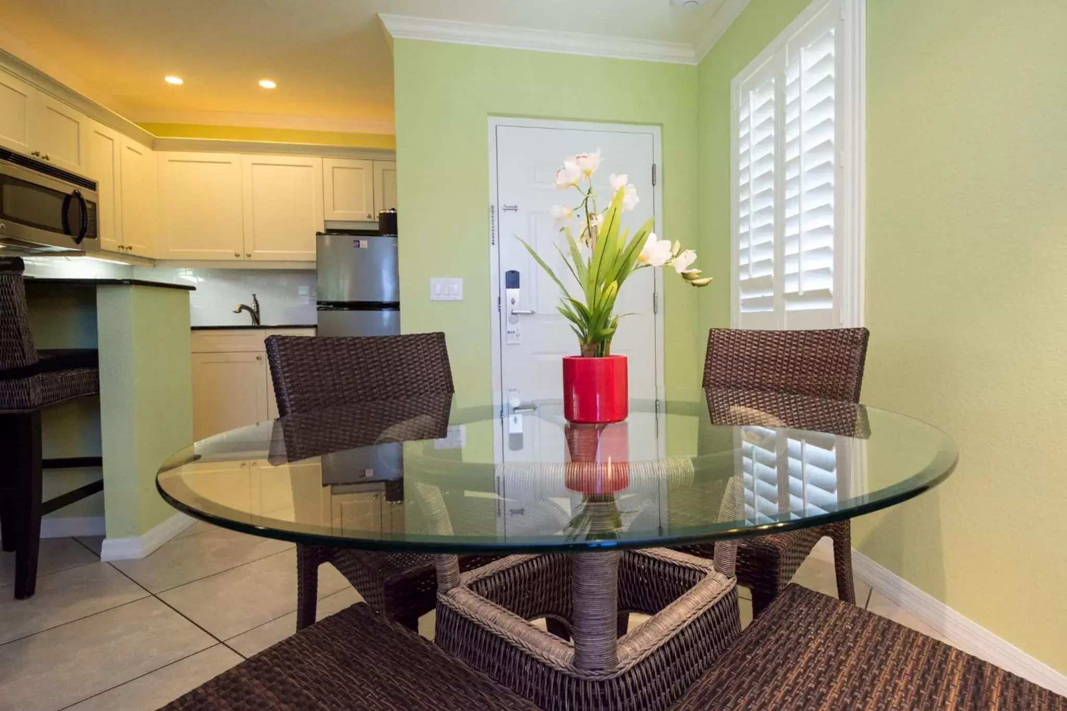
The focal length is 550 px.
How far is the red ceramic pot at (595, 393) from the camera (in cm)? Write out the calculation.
Edges: (595, 357), (595, 424)
Actual span ≈ 13.2 cm
Span in the image = 424 − 357 = 67 px
Distance = focal length × actual span / span in the image = 550 × 13.2 / 67 = 108.4 cm
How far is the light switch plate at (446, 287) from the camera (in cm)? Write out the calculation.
Edges: (429, 289), (463, 289)
Actual span ≈ 17.1 cm
Span in the image = 463 − 429 = 34 px
Distance = focal length × actual span / span in the image = 550 × 17.1 / 34 = 276.6 cm
